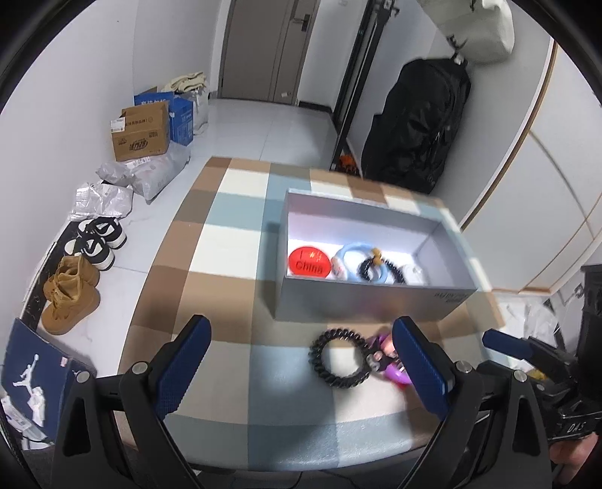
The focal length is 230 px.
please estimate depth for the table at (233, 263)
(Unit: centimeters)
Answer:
It's 21.2 cm away.
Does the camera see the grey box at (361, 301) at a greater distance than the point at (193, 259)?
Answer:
No.
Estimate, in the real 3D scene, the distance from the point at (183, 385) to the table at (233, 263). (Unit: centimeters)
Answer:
Close to 14.8 cm.
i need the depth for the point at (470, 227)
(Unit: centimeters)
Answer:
About 46.7 cm from the camera.
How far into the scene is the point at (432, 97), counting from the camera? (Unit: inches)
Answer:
Looks like 14.2 in.
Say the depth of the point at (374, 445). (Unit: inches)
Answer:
4.9 in or so.
